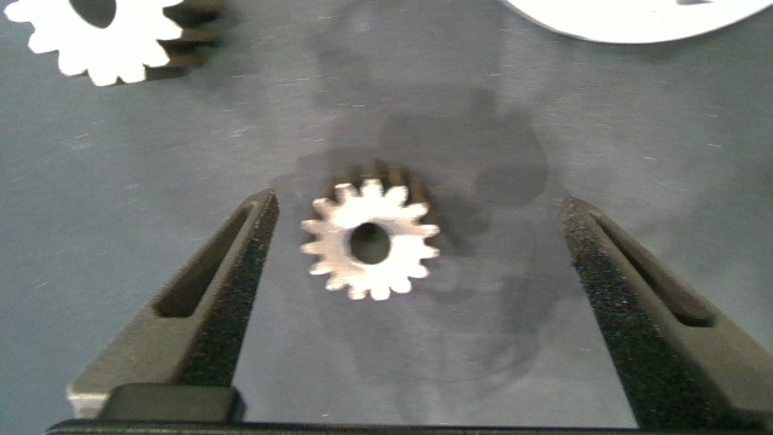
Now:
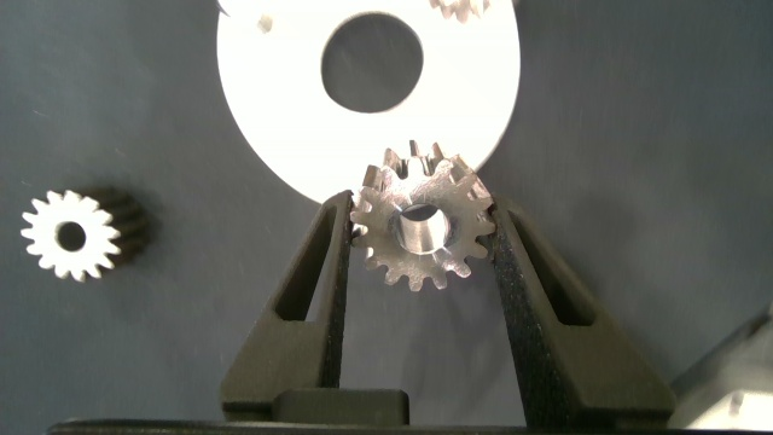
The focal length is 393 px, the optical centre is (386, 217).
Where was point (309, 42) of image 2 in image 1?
out of view
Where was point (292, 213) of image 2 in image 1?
[458, 32]
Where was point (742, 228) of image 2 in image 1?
out of view
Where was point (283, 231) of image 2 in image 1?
[435, 61]
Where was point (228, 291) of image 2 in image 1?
[331, 148]
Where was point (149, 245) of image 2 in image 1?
[214, 54]
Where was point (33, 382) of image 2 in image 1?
[30, 243]
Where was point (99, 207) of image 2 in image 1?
out of view
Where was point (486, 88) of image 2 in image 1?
out of view
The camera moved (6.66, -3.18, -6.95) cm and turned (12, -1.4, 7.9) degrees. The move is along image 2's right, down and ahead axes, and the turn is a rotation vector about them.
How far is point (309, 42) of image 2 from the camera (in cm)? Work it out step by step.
Same point in image 1: out of view, so can't triangulate
Estimated depth ≈ 18.0 cm
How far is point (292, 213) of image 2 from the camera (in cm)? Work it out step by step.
Same point in image 1: (458, 32)
Lens distortion: small
Without the rotation = (458, 32) rotated by (-12, 1.4, -7.9) degrees = (443, 116)
Disparity in x = 443 − 292 = 151 px
Pixels from centre = 443 − 386 = 57 px
Depth = (focal length × move right − pixels from centre × move ahead) ÷ disparity = (393 × 6.66 − 57 × (-6.95)) ÷ 151 = (2617.38 − (-396.15)) ÷ 151 = 3013.53 ÷ 151 = 20.0 cm
